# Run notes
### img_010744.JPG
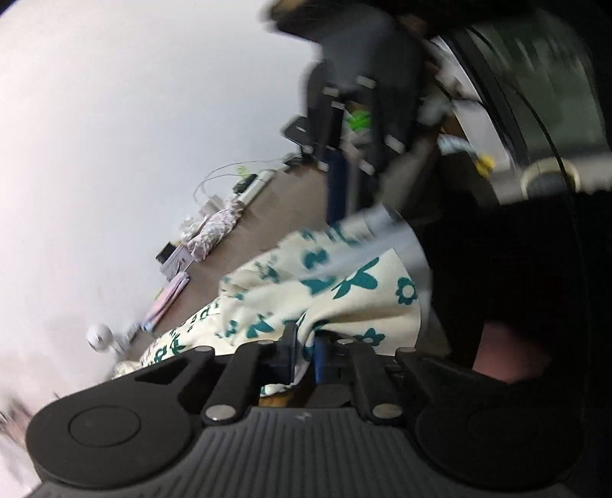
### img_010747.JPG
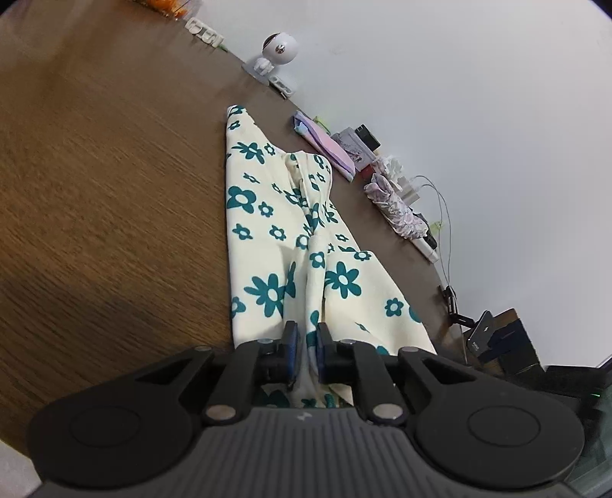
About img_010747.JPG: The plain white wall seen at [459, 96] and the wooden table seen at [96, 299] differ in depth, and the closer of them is the wooden table.
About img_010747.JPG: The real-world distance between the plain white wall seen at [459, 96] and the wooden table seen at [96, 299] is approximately 89.0 centimeters.
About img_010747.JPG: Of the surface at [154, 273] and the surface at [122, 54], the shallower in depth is the surface at [154, 273].
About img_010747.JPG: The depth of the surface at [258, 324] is 15.2 centimeters.
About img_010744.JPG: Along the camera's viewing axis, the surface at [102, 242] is 71.7 centimeters out.
